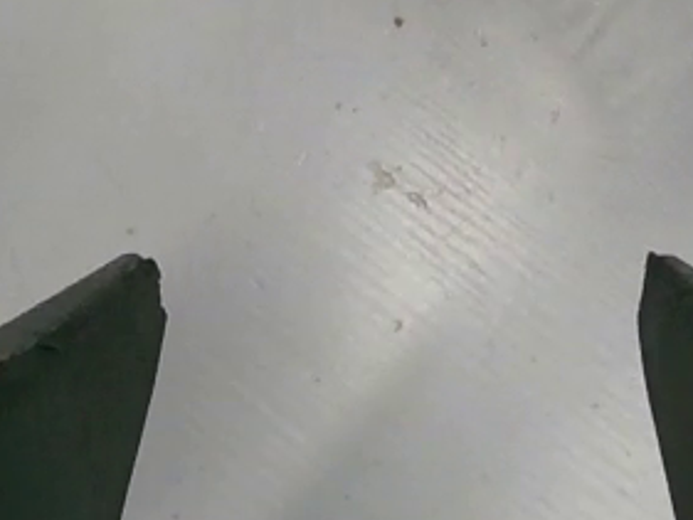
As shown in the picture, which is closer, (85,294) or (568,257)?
(85,294)

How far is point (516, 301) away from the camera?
1.026ft

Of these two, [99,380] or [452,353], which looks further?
[452,353]

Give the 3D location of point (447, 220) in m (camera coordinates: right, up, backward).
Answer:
(0.033, 0.013, -0.314)

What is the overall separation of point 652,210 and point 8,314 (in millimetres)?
208

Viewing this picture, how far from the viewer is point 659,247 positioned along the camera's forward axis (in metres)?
0.32

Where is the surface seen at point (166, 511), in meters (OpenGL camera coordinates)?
(-0.054, -0.075, -0.304)

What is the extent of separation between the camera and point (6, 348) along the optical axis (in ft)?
0.35

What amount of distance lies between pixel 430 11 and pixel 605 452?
155 mm

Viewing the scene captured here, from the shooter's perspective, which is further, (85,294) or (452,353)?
(452,353)

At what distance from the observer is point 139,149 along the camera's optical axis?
31.1cm

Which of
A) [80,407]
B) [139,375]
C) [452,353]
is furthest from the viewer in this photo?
[452,353]

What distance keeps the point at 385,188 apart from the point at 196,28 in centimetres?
8.1

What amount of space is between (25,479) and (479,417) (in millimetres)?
224

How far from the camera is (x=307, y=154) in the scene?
1.027 ft

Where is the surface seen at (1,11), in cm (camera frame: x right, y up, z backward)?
(-11.1, 8.1, -31.1)

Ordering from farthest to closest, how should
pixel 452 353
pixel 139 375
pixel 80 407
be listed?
pixel 452 353, pixel 139 375, pixel 80 407

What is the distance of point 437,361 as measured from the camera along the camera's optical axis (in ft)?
1.02

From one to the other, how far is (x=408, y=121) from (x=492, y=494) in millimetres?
121

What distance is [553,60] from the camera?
319 millimetres

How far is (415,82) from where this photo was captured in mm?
316

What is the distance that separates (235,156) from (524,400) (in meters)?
0.12

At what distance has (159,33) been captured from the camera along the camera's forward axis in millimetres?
313
